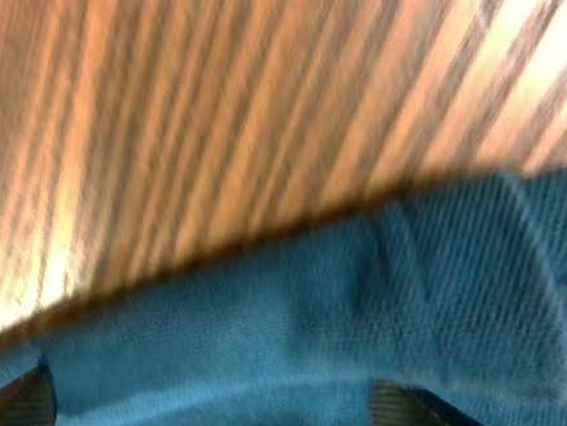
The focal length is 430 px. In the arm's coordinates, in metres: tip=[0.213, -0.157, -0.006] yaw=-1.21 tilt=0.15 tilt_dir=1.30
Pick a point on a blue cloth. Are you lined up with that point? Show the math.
Blue cloth: pixel (459, 294)
Where the gripper would land: (222, 380)
Gap right in the image ≈ 0.046 m
Gap up in the image ≈ 0.026 m
Image right, in the arm's axes = (cos(yaw), sin(yaw)) = (cos(-1.21), sin(-1.21)) = (0.353, -0.936)
Image up, in the arm's axes = (-sin(yaw), cos(yaw)) = (0.936, 0.353)
Move = gap right * image right + gap up * image up = 0.046 * (0.353, -0.936) + 0.026 * (0.936, 0.353) = (0.041, -0.034) m
Goal = tip + move = (0.213, -0.157) + (0.041, -0.034) = (0.254, -0.191) m
Distance to move = sqrt(0.041^2 + (-0.034)^2) = 0.053 m
Lined up (within 0.02 m)? 0.053 >= 0.02, so no
